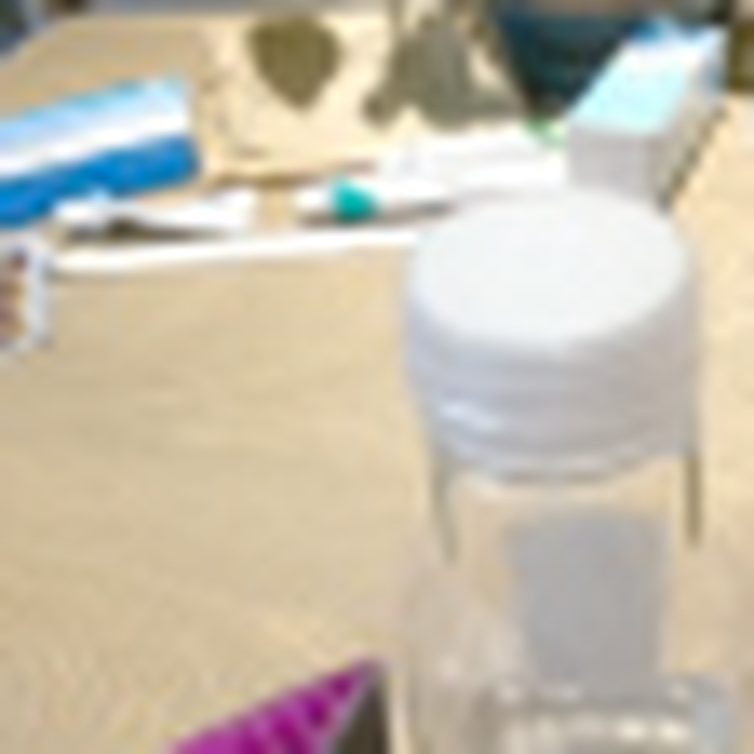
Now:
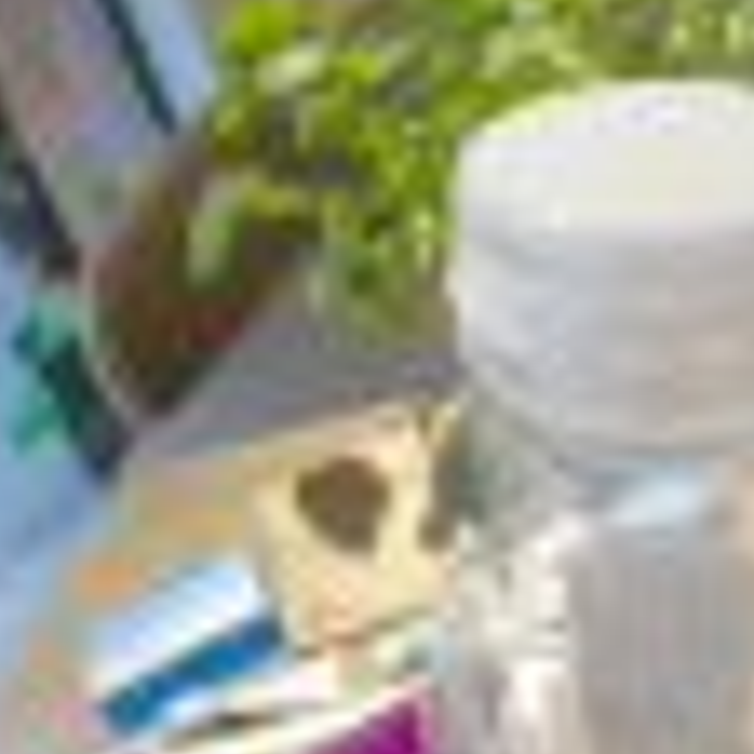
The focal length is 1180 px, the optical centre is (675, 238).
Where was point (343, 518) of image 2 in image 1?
[289, 71]
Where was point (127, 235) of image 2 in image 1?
out of view
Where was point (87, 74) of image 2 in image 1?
out of view
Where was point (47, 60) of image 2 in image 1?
out of view
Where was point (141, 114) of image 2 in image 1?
out of view
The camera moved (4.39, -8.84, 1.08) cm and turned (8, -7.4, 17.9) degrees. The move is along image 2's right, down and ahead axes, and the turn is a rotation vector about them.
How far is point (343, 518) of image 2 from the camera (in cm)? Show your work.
Match in image 1: (289, 71)
Lens distortion: too large to triangulate
Depth ≈ 53.6 cm
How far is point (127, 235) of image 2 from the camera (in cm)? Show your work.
Match in image 1: out of view, so can't triangulate
Depth ≈ 132.3 cm
